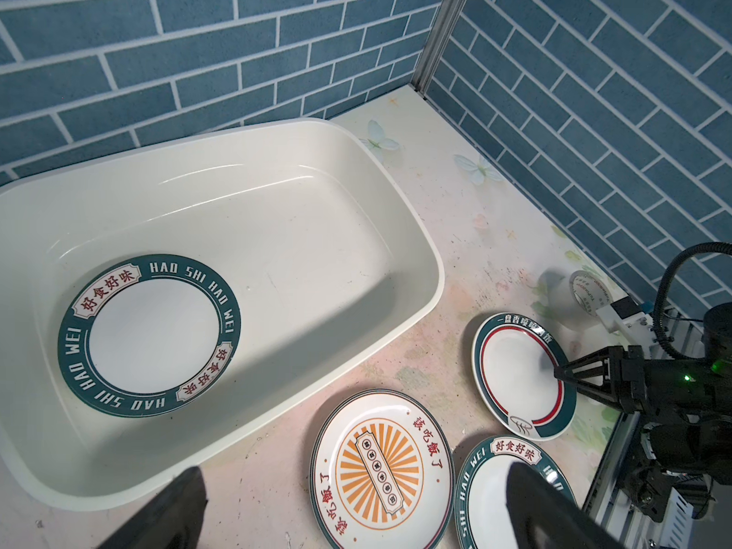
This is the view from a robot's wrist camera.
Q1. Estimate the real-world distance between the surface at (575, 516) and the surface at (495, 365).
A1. ~18 in

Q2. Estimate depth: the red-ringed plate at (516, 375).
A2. ~19 in

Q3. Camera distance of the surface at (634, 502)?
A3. ~17 in

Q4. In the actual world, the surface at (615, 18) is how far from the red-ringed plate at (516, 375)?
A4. ~22 in

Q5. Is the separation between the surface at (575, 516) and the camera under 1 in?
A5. nope

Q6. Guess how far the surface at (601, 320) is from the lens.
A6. ~18 in

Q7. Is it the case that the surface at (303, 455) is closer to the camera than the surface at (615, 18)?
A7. yep

